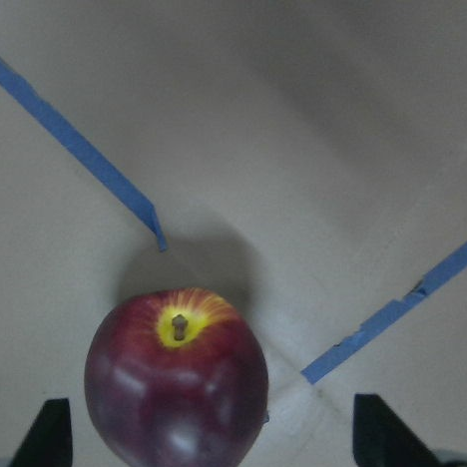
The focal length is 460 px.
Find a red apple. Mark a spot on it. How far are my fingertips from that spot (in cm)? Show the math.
Where the fingertips would meet: pixel (208, 406), depth ≈ 16.0 cm
Red apple: pixel (176, 376), depth ≈ 16.8 cm
Ahead = object depth − fingertip depth = 16.8 − 16.0 = 0.8 cm
Right of the fingertips ≈ -1.1 cm
Down from the fingertips ≈ -0.8 cm
Straight-line distance = √(ahead² + right² + down²) = √(0.8² + (-1.1)² + (-0.8)²) = 1.6 cm
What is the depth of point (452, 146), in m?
0.198
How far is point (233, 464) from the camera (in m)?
0.175
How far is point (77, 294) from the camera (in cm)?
23.5
